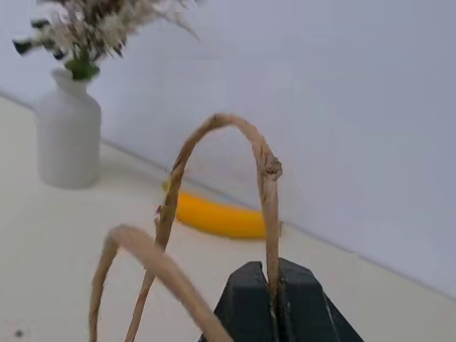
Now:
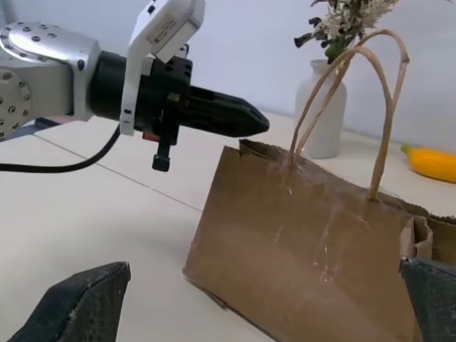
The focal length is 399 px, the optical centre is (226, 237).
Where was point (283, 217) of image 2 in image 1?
out of view
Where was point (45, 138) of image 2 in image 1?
out of view
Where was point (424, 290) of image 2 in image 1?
on the gripper
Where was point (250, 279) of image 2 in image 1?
out of view
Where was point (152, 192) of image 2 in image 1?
out of view
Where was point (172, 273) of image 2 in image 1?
out of view
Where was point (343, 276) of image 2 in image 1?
out of view
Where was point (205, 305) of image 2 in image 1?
out of view
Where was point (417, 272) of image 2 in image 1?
on the gripper
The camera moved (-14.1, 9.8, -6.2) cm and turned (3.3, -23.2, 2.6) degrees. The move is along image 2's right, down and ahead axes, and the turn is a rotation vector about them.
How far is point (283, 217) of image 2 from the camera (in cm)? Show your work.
Same point in image 1: out of view, so can't triangulate
Estimated depth ~ 30.0 cm
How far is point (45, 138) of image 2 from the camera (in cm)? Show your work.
Same point in image 1: out of view, so can't triangulate
Estimated depth ~ 70.5 cm
